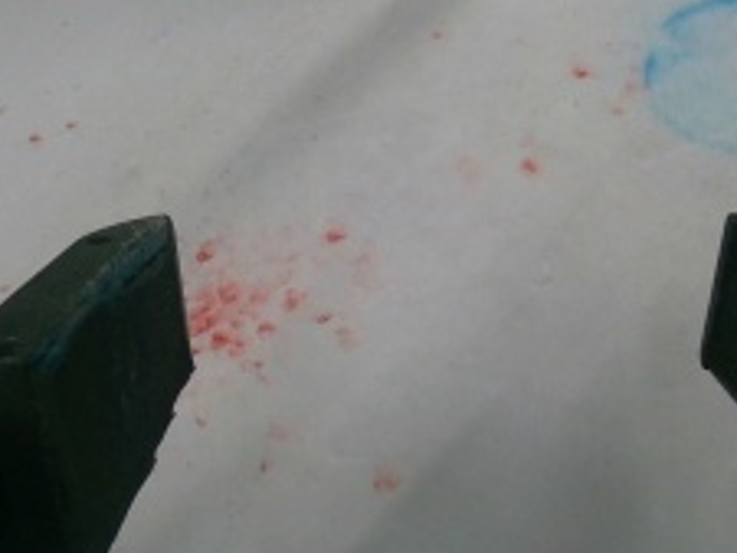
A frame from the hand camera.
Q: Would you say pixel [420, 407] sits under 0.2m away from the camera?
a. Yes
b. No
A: a
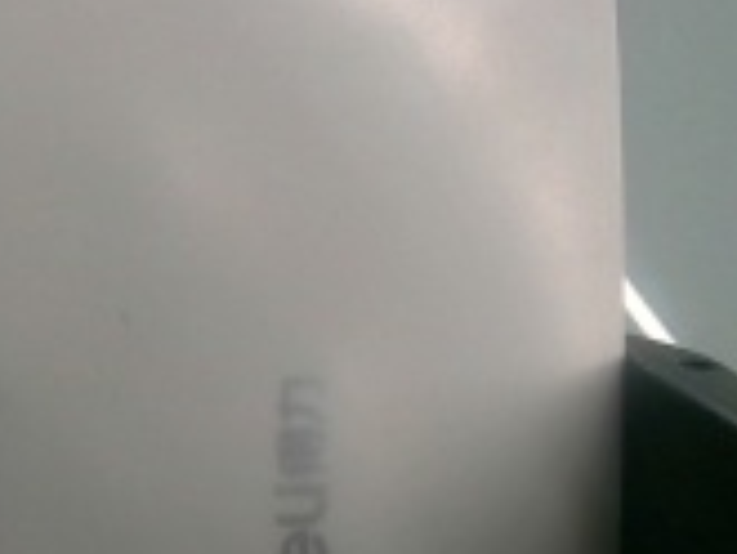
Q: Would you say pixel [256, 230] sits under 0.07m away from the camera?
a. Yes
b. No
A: b
